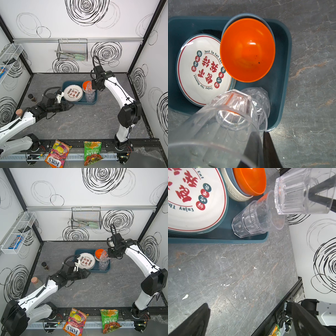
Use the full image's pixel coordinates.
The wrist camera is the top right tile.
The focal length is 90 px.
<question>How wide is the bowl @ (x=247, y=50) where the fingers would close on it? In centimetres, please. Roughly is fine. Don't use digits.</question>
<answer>Eleven centimetres</answer>
